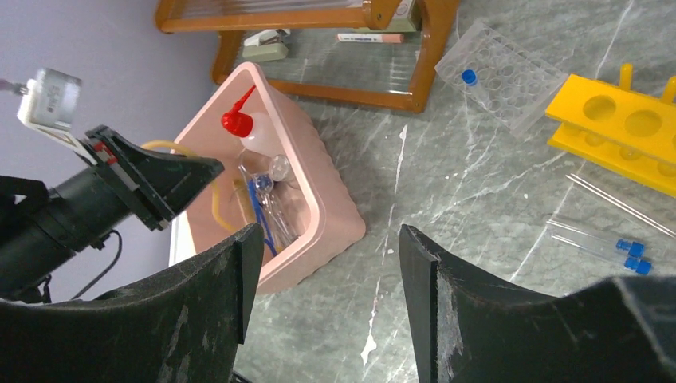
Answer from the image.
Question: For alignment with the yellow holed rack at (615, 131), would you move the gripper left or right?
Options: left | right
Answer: right

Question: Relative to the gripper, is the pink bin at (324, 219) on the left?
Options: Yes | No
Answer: Yes

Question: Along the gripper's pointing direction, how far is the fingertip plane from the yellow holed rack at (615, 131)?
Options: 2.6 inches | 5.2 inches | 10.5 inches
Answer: 5.2 inches

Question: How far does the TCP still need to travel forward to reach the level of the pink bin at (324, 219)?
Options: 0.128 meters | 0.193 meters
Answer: 0.128 meters

